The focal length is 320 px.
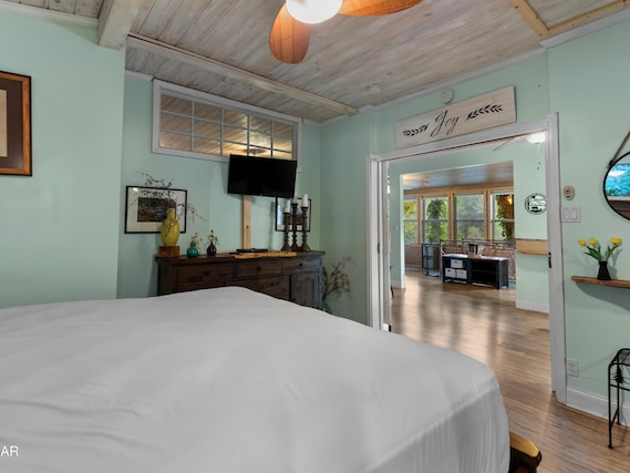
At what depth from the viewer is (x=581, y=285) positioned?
2.11m

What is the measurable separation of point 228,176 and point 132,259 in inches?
47.6

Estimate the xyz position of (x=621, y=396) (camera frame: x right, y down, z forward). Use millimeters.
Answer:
(1940, 1008, 1945)

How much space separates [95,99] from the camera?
7.03 ft

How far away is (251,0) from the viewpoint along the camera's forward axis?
1.90 metres

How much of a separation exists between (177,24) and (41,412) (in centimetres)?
237

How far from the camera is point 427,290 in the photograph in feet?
21.3

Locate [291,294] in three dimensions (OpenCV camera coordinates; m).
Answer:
(-0.24, 0.61, 3.35)

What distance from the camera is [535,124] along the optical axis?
236 centimetres

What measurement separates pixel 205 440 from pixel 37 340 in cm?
87

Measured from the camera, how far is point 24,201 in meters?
1.95

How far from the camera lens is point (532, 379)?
8.31ft

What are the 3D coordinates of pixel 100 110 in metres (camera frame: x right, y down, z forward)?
(-1.43, -0.84, 2.15)

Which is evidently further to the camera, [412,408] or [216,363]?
[216,363]

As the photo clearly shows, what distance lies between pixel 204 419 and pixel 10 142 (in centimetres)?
220

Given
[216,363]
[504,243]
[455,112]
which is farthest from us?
[504,243]

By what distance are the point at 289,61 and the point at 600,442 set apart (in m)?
2.85

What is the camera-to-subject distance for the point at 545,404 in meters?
2.17

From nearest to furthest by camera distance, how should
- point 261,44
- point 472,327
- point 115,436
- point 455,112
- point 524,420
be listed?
point 115,436 < point 524,420 < point 261,44 < point 455,112 < point 472,327

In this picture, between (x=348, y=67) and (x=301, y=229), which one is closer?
(x=348, y=67)

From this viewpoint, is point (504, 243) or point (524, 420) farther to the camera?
point (504, 243)

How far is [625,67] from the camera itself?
75.8 inches

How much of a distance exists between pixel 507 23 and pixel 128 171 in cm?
314
